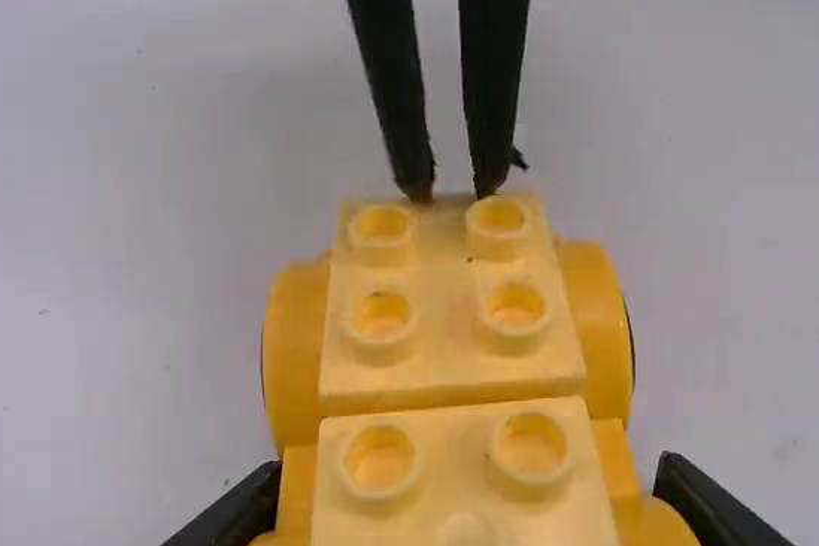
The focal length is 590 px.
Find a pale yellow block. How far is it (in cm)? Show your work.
Pixel: (458, 512)
Edge pixels: (314, 513), (610, 513)
Apparent span = 610 - 314 = 296 px
Actual span ≈ 3.3 cm
Distance = focal length · actual span / apparent span = 590 · 3.3 / 296 = 6.6 cm
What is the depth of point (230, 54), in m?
0.20
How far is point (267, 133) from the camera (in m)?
0.17
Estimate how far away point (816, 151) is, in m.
0.16
